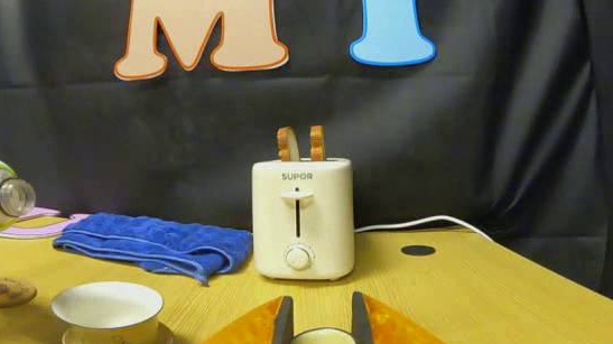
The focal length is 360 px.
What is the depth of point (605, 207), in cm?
62.5
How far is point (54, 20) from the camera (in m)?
0.724
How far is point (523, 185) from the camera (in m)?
0.695
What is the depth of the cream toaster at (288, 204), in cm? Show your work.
Actual size ≈ 13.9 cm
Edges: (251, 206), (353, 203)
Size in the image = sqrt((353 - 251)^2 + (206 - 203)^2) = 102 px
Distance from the camera = focal length * actual size / size in the image = 360 * 13.9 / 102 = 49.1 cm
